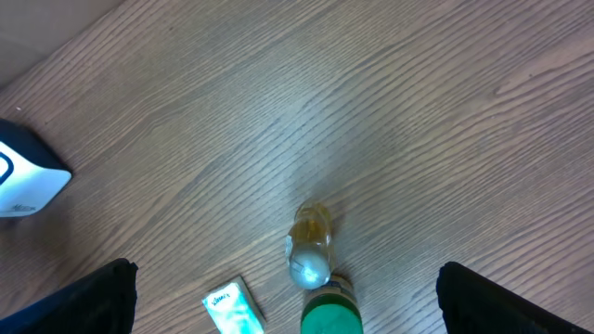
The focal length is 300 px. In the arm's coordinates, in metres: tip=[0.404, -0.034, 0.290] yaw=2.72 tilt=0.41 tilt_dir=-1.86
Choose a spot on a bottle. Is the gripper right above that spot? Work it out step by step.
Bottle: pixel (310, 247)
Spot straight below the gripper: (308, 188)
Gap right in the picture ≈ 0.004 m
Gap up in the picture ≈ -0.030 m
Picture right, in the arm's axes = (cos(yaw), sin(yaw)) = (cos(2.72), sin(2.72)) = (-0.912, 0.409)
Picture up, in the arm's axes = (-sin(yaw), cos(yaw)) = (-0.409, -0.912)
Move = gap right × picture right + gap up × picture up = 0.004 × (-0.912, 0.409) + (-0.030) × (-0.409, -0.912) = (0.009, 0.029) m
Goal = tip + move = (0.404, -0.034) + (0.009, 0.029) = (0.413, -0.005) m
Length of the move = √(0.009² + 0.029²) = 0.030 m
Lined up (within 0.02 m)? 0.030 ≥ 0.02, so no
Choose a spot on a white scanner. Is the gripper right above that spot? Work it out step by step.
White scanner: pixel (35, 176)
Spot straight below the gripper: (308, 188)
Gap right in the picture ≈ -0.340 m
Gap up in the picture ≈ 0.016 m
Picture right, in the arm's axes = (cos(yaw), sin(yaw)) = (cos(2.72), sin(2.72)) = (-0.912, 0.409)
Picture up, in the arm's axes = (-sin(yaw), cos(yaw)) = (-0.409, -0.912)
Move = gap right × picture right + gap up × picture up = -0.340 × (-0.912, 0.409) + 0.016 × (-0.409, -0.912) = (0.304, -0.154) m
Goal = tip + move = (0.404, -0.034) + (0.304, -0.154) = (0.708, -0.188) m
Length of the move = √(0.304² + (-0.154)²) = 0.341 m
Lined up (within 0.02 m)? 0.341 ≥ 0.02, so no
